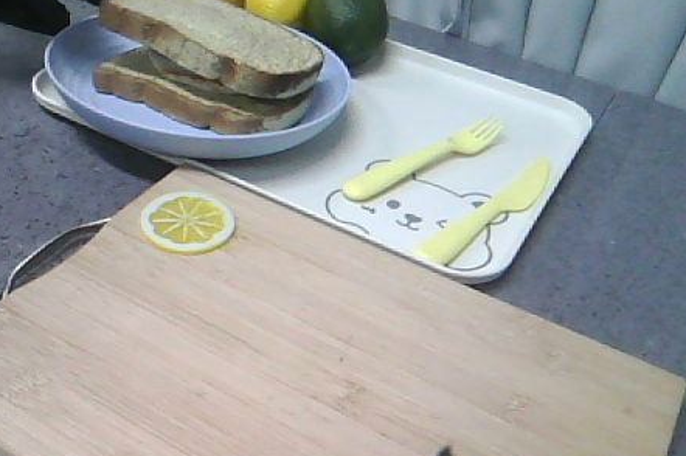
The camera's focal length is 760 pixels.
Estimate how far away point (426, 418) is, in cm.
37.7
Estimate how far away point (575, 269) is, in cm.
49.7
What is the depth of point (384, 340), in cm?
41.3
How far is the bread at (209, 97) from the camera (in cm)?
56.1
